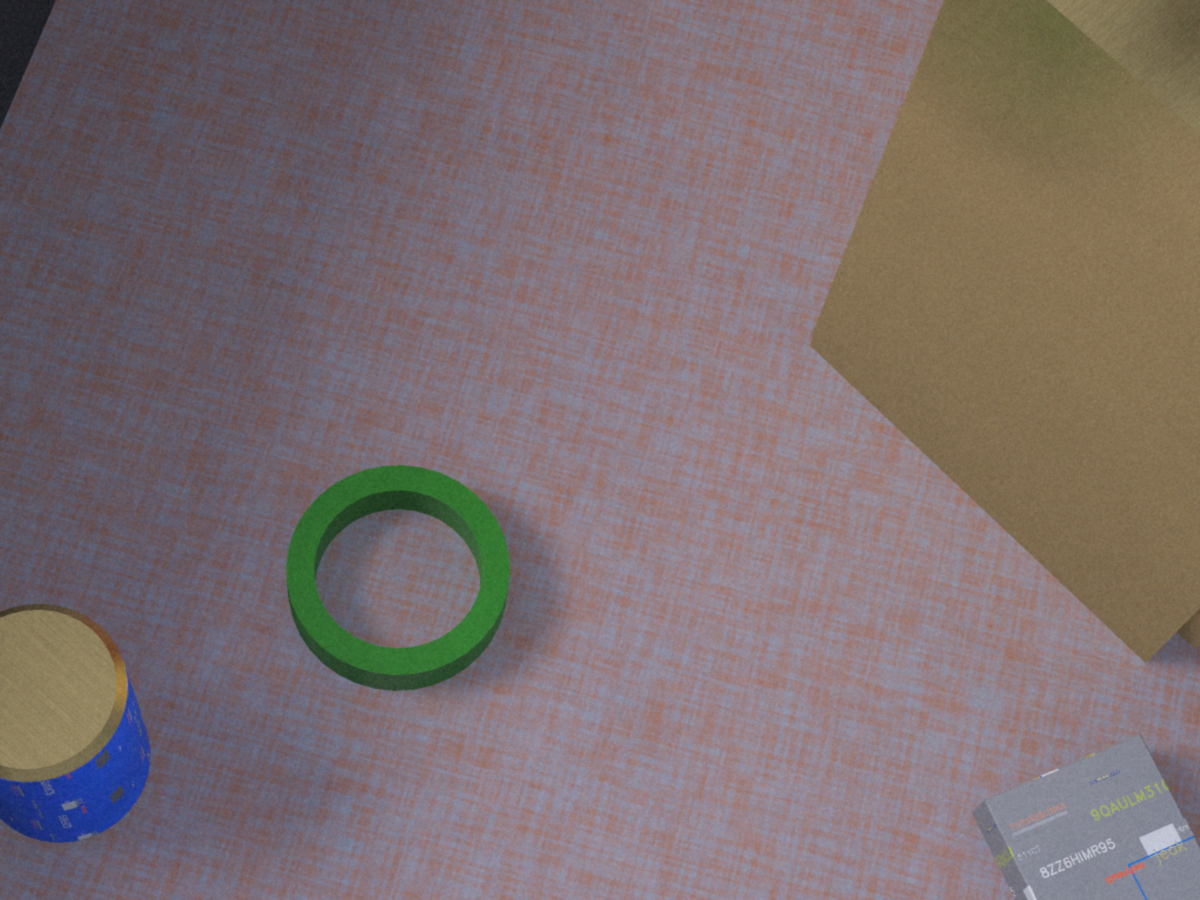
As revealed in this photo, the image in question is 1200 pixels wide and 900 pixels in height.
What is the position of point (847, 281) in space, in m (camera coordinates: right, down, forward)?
(0.114, -0.078, 1.055)

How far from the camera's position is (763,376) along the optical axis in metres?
1.118

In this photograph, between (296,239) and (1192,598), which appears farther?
(296,239)

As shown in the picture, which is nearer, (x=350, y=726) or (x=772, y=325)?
(x=350, y=726)

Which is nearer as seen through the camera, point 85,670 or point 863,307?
point 85,670

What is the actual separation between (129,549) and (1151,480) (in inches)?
18.05

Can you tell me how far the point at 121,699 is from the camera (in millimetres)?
916

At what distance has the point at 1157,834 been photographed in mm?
1018

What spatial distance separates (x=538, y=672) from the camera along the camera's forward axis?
3.440 ft

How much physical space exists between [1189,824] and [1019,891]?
92 mm

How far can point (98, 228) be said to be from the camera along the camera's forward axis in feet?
3.666

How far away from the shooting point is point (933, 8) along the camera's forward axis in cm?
121.2

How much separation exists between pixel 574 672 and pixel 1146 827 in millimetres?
265

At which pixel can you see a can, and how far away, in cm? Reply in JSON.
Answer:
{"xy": [66, 726], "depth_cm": 90.7}

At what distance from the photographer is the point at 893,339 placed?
3.471 feet

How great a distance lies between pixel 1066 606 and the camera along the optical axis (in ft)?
3.558

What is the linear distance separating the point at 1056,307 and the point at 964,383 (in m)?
0.105

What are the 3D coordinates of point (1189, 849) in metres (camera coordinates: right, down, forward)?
(0.261, 0.177, 1.017)
